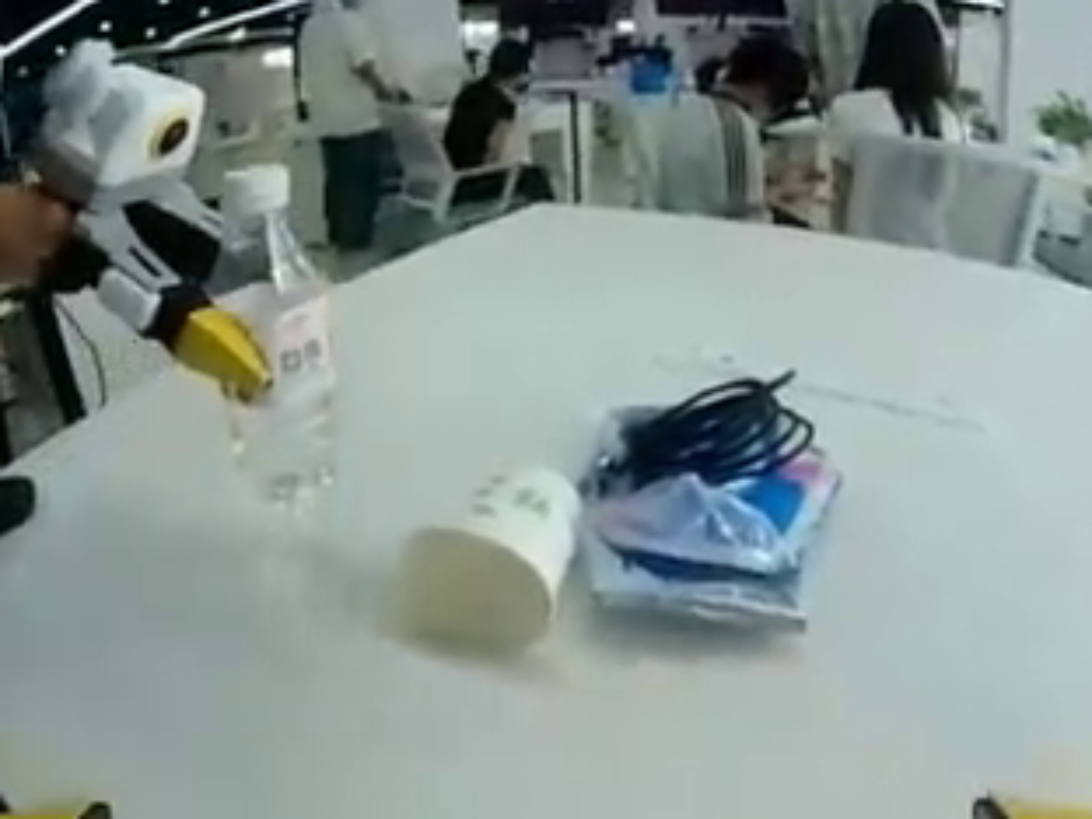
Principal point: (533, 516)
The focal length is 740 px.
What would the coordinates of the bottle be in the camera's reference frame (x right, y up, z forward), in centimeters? -12.3, 2.7, 34.7
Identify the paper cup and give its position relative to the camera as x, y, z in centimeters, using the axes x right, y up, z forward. -2.7, -4.0, 33.0
